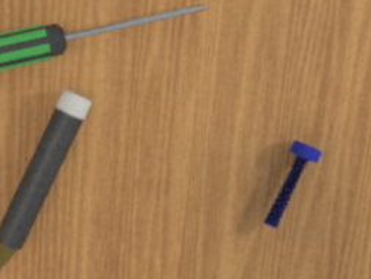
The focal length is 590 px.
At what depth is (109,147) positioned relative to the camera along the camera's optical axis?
35.5 centimetres

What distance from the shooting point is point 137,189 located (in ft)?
1.197

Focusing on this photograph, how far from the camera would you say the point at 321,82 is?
39.0 cm

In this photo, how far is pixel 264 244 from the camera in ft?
1.305

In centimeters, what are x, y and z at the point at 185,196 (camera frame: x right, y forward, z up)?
(0.0, 37.5, -3.6)

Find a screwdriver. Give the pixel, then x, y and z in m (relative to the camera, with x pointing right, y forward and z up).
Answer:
(32, 45), at (-0.083, 0.314, 0.051)

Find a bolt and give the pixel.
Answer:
[290, 181]

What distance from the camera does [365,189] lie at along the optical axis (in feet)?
1.355

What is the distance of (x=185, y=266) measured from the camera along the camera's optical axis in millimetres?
383

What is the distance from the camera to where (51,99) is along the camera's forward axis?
0.340 meters

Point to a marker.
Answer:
(38, 177)

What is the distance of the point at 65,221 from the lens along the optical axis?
354 millimetres

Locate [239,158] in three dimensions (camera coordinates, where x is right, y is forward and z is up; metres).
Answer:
(0.034, 0.382, -0.012)
